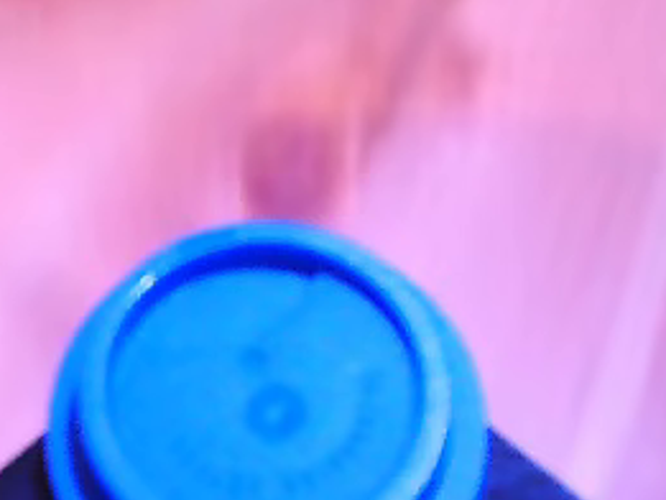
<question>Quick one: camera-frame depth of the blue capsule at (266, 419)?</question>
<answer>9.5 centimetres</answer>
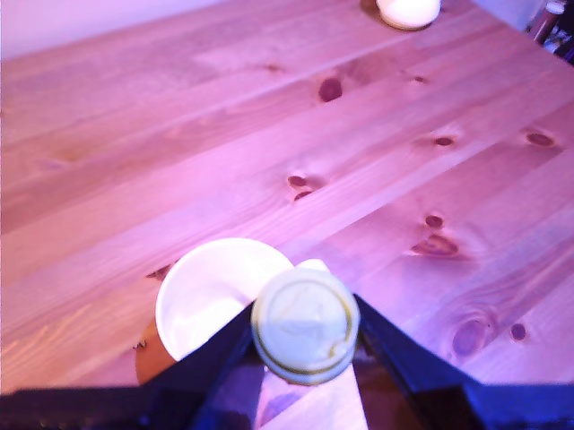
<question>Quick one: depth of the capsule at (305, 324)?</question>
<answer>10.4 centimetres</answer>
